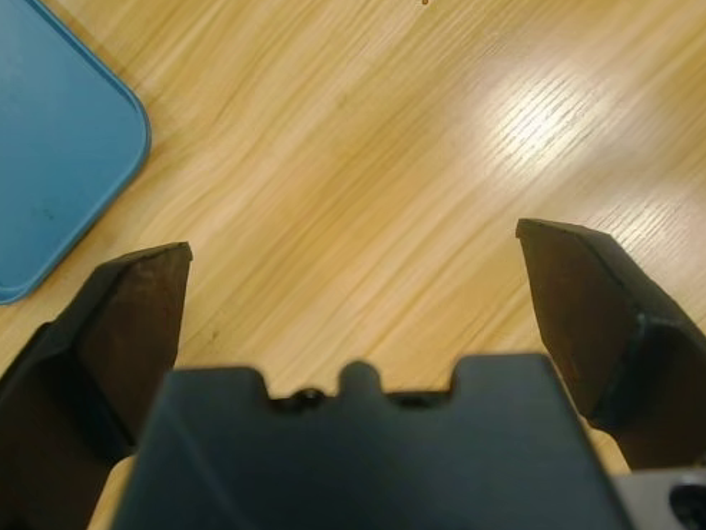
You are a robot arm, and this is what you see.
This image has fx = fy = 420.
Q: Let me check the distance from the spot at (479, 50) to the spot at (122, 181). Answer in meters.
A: 0.231 meters.
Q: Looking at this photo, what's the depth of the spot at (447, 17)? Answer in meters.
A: 0.249 meters.
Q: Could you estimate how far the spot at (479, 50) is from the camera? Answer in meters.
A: 0.251 meters.
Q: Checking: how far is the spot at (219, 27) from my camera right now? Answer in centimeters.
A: 25.7 centimeters.
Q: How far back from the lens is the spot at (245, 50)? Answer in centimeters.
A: 25.8 centimeters.
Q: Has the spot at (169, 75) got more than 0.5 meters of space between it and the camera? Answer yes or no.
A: No.
